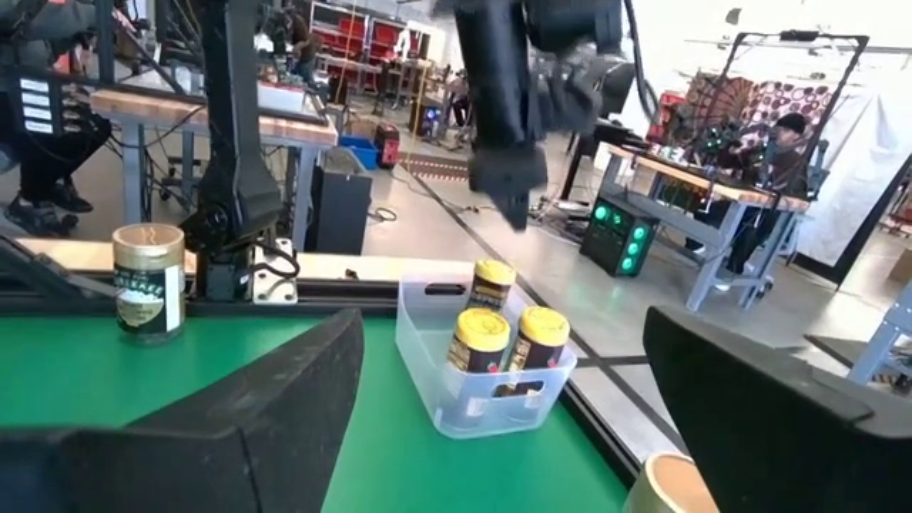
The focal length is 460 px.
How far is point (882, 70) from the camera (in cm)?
381.9
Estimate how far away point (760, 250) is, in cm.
327.9
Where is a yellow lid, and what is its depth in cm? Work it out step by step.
Location: (482, 327)
Edge pixels: (456, 329), (509, 329)
Apparent span = 509 - 456 = 53 px
Real span ≈ 4.9 cm
Distance from the camera = focal length · real span / apparent span = 460 · 4.9 / 53 = 42.5 cm
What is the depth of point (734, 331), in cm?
289.9
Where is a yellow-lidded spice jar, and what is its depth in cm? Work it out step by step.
Location: (150, 241)
Edge pixels: (148, 224), (148, 344)
Apparent span = 344 - 224 = 120 px
Real span ≈ 11.9 cm
Distance from the camera = focal length · real span / apparent span = 460 · 11.9 / 120 = 45.6 cm
